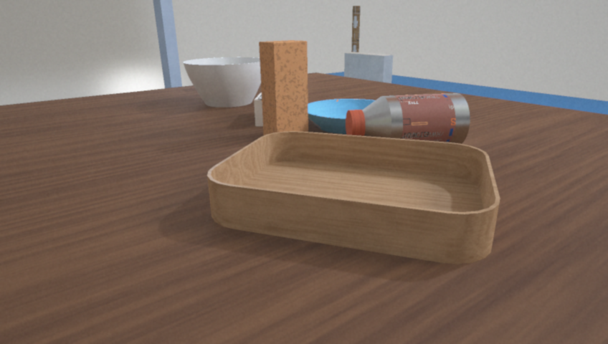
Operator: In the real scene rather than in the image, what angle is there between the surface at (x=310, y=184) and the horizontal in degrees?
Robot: 0 deg.
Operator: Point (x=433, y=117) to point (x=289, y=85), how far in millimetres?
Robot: 159mm.
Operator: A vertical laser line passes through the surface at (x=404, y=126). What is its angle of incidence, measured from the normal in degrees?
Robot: 84 deg.
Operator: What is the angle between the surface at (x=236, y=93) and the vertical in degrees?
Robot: 27 deg.
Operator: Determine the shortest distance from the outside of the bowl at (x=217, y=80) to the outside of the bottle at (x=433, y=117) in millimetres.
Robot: 250mm.
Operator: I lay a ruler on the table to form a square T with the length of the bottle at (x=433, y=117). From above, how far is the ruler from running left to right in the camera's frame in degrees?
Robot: 83 deg.
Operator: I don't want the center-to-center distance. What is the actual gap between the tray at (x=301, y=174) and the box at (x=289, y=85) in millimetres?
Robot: 74mm.
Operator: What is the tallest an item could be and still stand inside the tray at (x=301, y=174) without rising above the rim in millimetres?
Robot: 29mm.
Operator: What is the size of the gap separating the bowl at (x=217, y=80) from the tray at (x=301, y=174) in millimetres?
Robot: 267mm.
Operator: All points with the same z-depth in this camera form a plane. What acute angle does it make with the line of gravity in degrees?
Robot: 21 deg.
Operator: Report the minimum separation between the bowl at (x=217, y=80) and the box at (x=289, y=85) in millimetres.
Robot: 154mm.
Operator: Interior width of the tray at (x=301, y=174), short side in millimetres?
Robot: 134mm.
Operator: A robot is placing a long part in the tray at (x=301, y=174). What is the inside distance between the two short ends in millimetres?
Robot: 184mm.
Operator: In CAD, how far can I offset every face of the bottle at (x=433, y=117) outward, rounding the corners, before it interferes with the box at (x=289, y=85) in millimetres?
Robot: 64mm.
